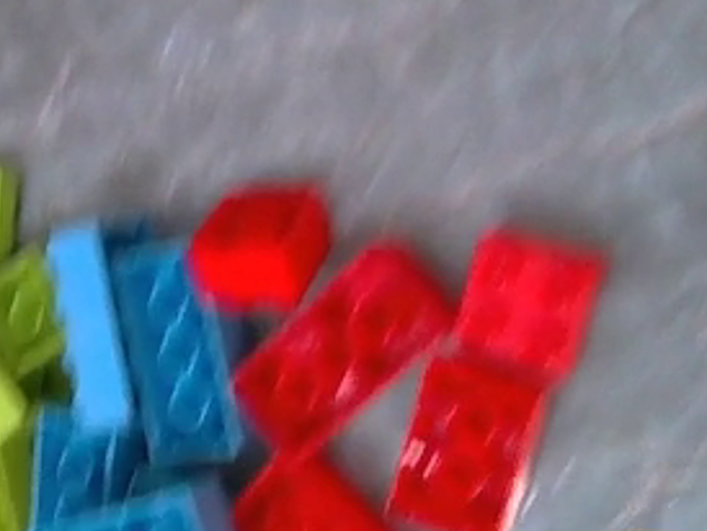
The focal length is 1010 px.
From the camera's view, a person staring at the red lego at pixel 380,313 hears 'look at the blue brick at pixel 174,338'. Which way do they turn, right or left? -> Left
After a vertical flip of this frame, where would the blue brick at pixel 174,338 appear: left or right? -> Left
